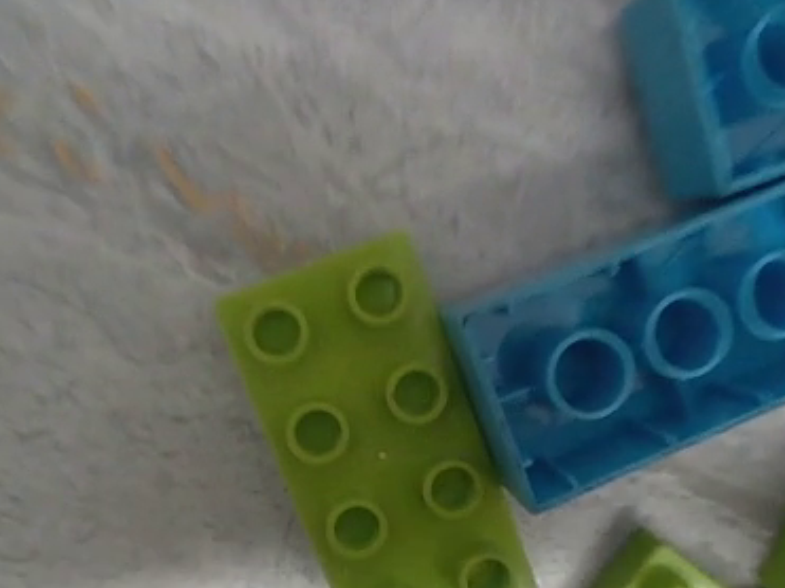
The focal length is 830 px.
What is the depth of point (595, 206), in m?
0.140
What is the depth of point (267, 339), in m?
0.125
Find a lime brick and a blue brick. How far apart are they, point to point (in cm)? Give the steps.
Lime brick: at (373, 443), depth ≈ 13.0 cm
Blue brick: at (680, 337), depth ≈ 12.7 cm
Offset in the image plane ≈ 5.0 cm
Depth offset = 13.0 - 12.7 = 0.3 cm
Straight-line distance = sqrt(offset in the image plane^2 + depth offset^2) = sqrt(5.0^2 + 0.3^2) = 5.0 cm
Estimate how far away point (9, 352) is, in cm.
12.9
